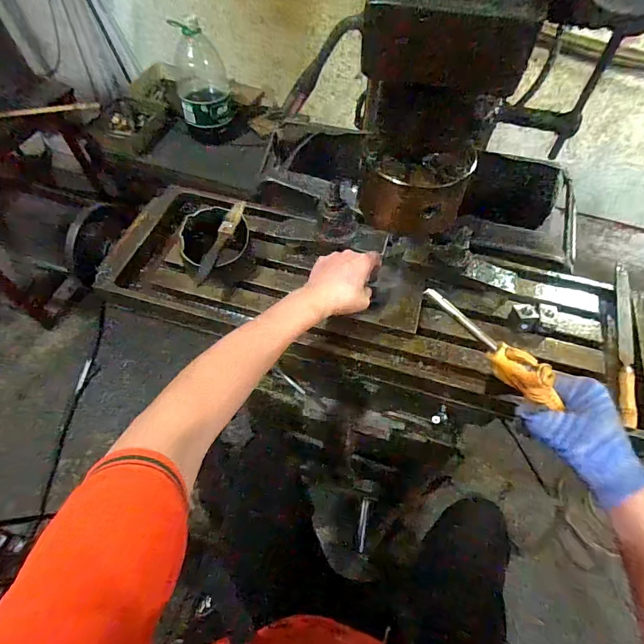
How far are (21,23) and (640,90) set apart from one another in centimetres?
240.2

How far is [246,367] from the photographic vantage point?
35.6 centimetres

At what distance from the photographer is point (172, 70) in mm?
1592

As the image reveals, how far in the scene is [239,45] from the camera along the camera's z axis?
1559 millimetres

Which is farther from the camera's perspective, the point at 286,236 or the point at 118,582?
the point at 286,236

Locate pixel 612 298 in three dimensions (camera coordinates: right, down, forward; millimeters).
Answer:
(435, -35, 582)

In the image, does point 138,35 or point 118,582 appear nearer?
point 118,582

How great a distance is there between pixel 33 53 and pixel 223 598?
2286mm

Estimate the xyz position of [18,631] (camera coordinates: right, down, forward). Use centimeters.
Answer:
(-13.8, 14.1, 17.7)

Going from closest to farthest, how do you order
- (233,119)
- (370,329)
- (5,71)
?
(370,329) → (5,71) → (233,119)

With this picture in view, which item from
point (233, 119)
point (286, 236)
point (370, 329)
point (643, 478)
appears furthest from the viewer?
point (233, 119)

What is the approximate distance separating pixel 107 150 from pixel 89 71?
1.820 feet

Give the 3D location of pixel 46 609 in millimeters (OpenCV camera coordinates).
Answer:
(-133, 139, 188)

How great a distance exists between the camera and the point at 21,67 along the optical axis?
3.903 feet

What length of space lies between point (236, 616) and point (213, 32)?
6.136 ft

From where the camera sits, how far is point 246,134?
1.516 m

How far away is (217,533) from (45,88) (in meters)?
1.478

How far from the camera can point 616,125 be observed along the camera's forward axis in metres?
1.375

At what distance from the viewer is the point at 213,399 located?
0.328 meters

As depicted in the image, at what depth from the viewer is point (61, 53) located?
173.6cm

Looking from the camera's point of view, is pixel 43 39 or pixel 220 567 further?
pixel 43 39

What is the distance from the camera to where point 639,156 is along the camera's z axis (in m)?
1.410

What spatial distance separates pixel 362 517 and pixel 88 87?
2.153m
